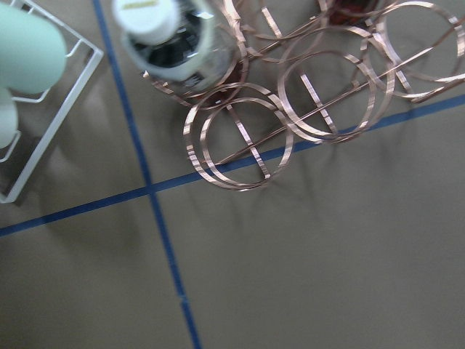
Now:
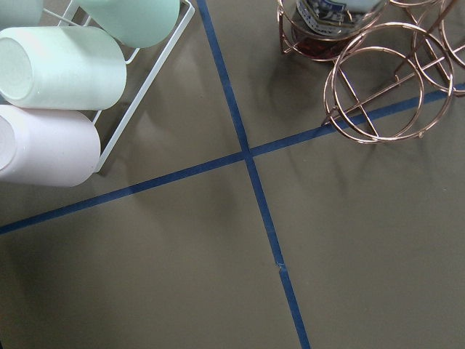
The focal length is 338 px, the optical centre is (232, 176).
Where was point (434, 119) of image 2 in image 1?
[320, 162]
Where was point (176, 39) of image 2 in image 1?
[86, 79]
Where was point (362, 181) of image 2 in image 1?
[255, 218]
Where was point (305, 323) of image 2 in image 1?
out of view
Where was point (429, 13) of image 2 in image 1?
[315, 62]
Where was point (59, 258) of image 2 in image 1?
out of view
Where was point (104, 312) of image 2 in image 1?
[18, 337]
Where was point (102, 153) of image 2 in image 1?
[14, 184]
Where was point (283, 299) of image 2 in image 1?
[183, 329]
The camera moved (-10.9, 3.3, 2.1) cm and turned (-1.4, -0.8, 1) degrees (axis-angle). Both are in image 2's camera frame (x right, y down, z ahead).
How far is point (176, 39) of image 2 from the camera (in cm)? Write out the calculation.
In image 1: (86, 79)
Lens distortion: small
Without the rotation = (86, 79) rotated by (1.4, 0.8, -1) degrees = (89, 73)
Parallax in x = 89 − 176 = -87 px
Pixels from centre = 89 − 232 = -143 px
Depth = (focal length × move right − pixels from centre × move ahead) / parallax = (338 × (-10.9) − (-143) × 2.1) / (-87) = (-3684.2 − (-300.3)) / (-87) = -3383.9 / (-87) = 38.9 cm
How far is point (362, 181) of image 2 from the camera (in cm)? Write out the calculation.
In image 1: (255, 218)
Lens distortion: small
Without the rotation = (255, 218) rotated by (1.4, 0.8, -1) degrees = (260, 209)
Parallax in x = 260 − 362 = -102 px
Pixels from centre = 260 − 232 = 28 px
Depth = (focal length × move right − pixels from centre × move ahead) / parallax = (338 × (-10.9) − 28 × 2.1) / (-102) = (-3684.2 − 58.8) / (-102) = -3743 / (-102) = 36.7 cm
